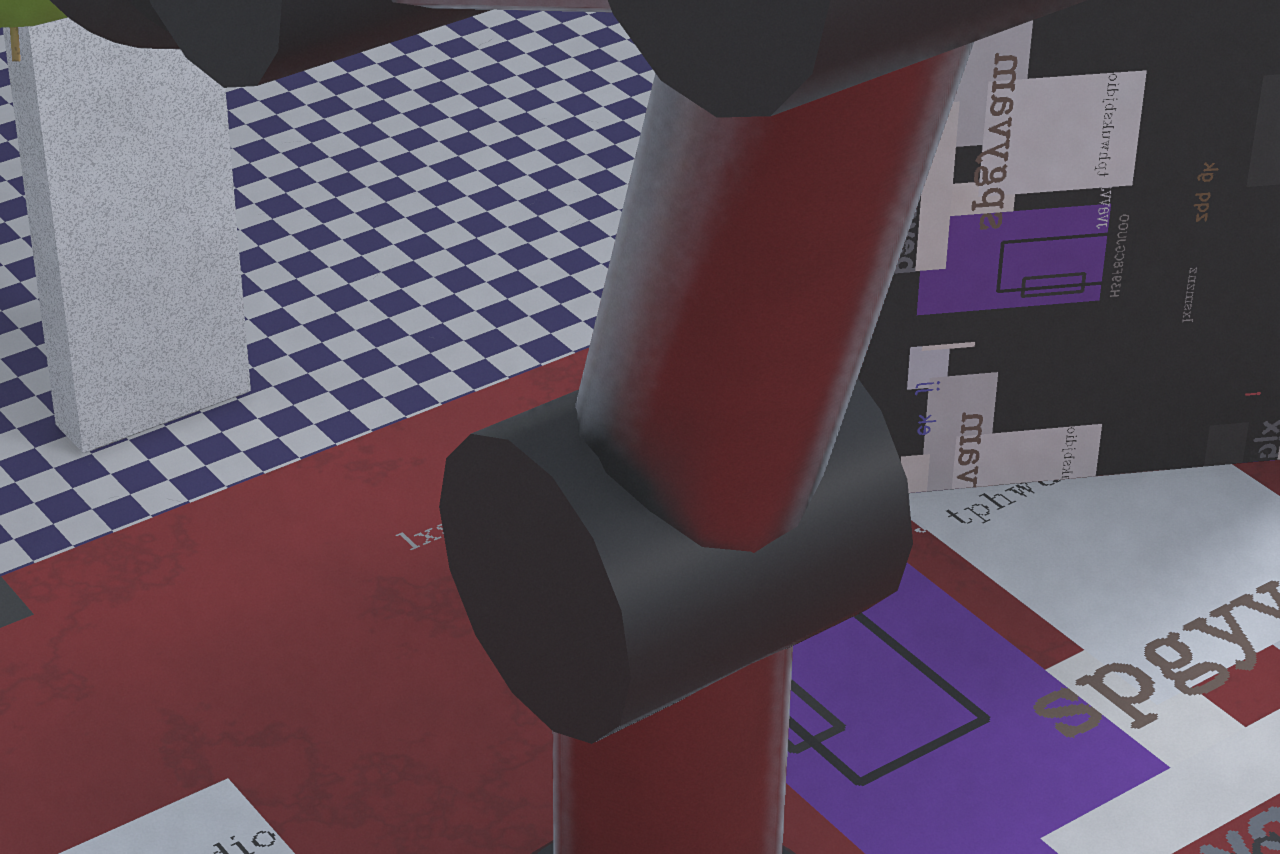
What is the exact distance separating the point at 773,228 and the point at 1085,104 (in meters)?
0.342

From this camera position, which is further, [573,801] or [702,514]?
[573,801]

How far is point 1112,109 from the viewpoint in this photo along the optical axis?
0.860m

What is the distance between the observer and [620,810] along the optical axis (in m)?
0.663

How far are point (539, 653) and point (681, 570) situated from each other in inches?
1.88

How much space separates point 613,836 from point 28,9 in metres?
0.323

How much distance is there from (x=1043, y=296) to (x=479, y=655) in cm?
20.9

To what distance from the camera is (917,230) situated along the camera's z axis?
87.3 cm

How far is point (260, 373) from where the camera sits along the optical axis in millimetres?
2520

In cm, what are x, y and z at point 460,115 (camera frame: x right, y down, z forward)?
(-18.3, -31.7, 290.5)

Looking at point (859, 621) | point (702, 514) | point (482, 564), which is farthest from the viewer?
point (859, 621)

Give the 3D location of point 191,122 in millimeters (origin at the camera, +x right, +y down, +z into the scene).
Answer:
(-364, -247, 2316)

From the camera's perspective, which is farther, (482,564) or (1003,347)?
(1003,347)

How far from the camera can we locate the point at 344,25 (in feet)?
1.943

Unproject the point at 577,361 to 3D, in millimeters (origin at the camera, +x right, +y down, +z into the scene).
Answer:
(-22, -23, 994)

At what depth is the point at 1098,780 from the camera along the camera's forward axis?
32.31 inches

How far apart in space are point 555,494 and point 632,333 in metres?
0.045

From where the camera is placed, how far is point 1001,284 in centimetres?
89.0

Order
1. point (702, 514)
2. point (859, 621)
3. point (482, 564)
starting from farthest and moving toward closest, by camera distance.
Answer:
point (859, 621) > point (482, 564) > point (702, 514)

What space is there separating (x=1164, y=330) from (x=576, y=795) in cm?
32.3

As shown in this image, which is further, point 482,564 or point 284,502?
point 284,502

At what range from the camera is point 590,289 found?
8.655 ft

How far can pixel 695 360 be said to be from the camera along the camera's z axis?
567mm
